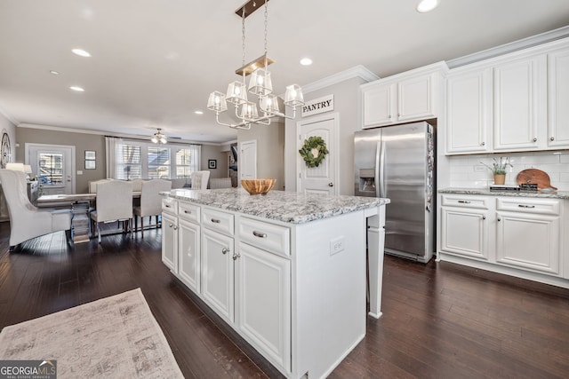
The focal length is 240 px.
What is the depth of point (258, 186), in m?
2.109
